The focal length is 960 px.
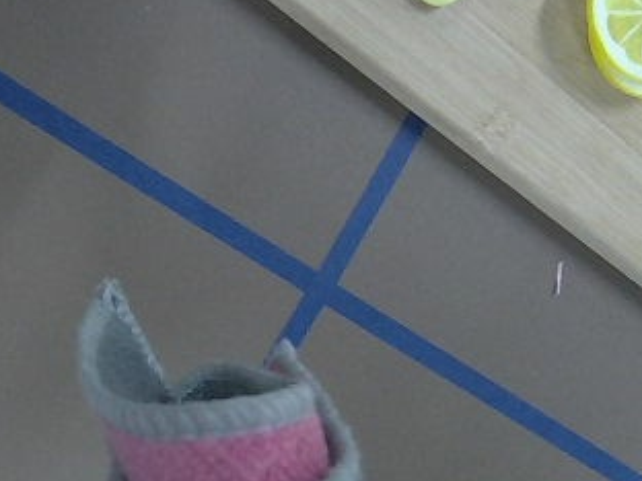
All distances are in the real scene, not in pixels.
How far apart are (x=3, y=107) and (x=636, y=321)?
0.292m

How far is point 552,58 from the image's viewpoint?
1.333ft

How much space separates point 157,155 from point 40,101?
0.157 feet

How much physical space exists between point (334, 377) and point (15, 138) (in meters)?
0.160

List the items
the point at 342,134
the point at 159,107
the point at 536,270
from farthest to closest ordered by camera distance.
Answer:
1. the point at 536,270
2. the point at 342,134
3. the point at 159,107

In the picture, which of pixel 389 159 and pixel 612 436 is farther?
pixel 612 436

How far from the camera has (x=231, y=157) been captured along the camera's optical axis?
37.8 centimetres

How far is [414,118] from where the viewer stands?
40.4 cm

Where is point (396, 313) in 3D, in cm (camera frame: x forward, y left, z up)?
(40.7, -3.2, -3.1)

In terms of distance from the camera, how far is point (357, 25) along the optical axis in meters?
0.376

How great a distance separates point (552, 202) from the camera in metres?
0.415

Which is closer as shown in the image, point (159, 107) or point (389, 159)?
point (159, 107)

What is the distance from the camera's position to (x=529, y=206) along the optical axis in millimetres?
426

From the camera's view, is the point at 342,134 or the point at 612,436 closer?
the point at 342,134

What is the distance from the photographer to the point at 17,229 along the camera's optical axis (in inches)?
13.87

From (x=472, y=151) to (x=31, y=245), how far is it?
0.183 metres

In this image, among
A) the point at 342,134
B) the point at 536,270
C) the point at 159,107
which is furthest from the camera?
the point at 536,270

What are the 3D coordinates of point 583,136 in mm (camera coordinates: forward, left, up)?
(415, -110, 43)

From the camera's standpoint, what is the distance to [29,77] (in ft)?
1.148

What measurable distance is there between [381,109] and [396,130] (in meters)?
0.010

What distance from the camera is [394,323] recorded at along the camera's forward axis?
0.407m

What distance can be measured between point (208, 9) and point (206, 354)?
0.443ft

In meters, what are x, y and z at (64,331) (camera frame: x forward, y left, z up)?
(0.361, 0.098, -0.035)
